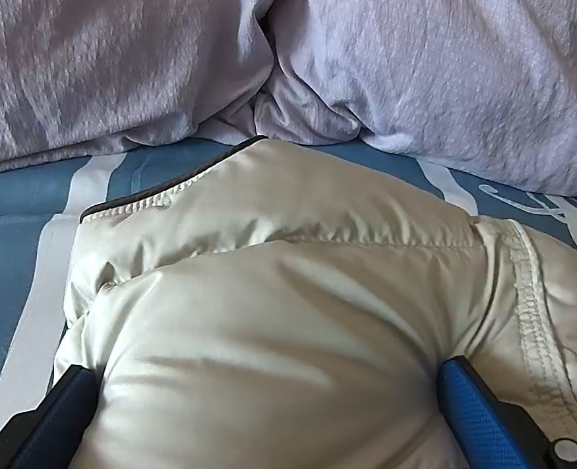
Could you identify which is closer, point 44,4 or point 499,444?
point 499,444

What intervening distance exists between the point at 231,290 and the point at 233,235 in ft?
0.055

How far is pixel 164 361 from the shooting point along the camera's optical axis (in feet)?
0.302

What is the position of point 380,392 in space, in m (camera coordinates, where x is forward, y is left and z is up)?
(0.097, -0.024, -0.041)

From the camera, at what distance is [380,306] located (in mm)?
103

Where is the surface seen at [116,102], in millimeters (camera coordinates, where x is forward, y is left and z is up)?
(243, 115, 90)

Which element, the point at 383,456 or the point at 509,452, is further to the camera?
the point at 383,456

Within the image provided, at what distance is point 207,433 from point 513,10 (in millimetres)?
305

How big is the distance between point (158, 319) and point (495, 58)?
269 millimetres

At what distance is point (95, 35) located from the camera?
219mm

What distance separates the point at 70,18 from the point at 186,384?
24.5 cm

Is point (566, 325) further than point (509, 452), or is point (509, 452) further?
point (566, 325)

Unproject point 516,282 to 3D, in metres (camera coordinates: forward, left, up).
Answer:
(0.118, -0.077, -0.015)

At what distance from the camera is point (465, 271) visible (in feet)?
0.384

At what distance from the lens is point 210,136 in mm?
285

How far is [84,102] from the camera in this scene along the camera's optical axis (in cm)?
23.5

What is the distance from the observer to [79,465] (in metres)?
0.079

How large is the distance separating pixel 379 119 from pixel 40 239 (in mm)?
245

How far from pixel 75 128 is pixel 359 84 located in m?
0.201

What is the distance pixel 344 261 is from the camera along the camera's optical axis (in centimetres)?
10.7

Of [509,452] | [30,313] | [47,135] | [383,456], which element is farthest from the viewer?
[47,135]

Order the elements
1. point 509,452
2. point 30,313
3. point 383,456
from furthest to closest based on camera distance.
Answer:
point 30,313, point 383,456, point 509,452

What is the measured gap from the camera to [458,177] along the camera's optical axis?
0.303 metres
